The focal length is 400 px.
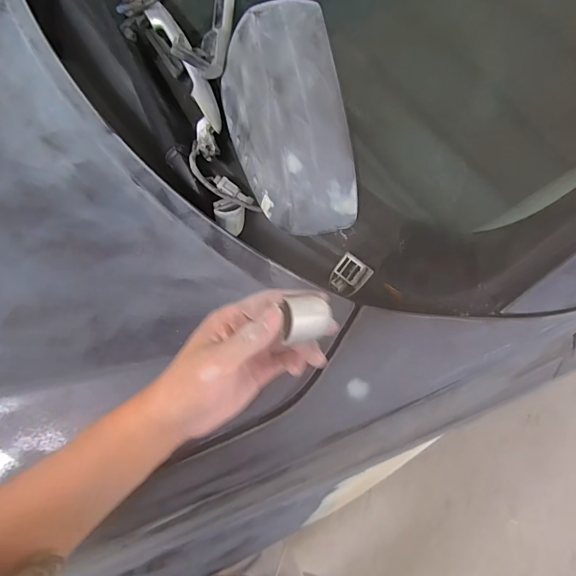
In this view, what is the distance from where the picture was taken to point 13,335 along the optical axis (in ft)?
1.288

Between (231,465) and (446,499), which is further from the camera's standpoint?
(446,499)

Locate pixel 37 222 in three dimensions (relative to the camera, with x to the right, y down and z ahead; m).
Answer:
(-0.276, -0.072, 0.433)

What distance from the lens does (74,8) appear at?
1.871ft

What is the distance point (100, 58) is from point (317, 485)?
0.637 m

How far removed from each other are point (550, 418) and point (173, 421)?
1496 millimetres

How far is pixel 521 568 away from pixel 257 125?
1.495 meters

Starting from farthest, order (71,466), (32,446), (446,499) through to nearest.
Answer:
1. (446,499)
2. (32,446)
3. (71,466)

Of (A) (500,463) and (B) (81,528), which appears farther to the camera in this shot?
(A) (500,463)

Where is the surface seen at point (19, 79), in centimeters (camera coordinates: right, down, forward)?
(-33.4, -26.1, 48.8)

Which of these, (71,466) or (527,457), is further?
(527,457)

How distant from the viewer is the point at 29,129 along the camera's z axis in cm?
46.7

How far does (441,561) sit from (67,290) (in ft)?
4.492

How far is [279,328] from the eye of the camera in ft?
0.929

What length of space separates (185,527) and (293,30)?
530 mm

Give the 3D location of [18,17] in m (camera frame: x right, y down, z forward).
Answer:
(-0.353, -0.355, 0.513)

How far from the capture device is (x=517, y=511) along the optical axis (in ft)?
4.184

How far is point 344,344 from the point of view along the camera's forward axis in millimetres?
376

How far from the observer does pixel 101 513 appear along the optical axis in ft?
1.053

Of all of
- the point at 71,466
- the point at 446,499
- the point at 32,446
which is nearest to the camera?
the point at 71,466

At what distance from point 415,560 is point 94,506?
1.271m

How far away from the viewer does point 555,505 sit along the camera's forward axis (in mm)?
1298

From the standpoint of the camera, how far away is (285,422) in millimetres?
370
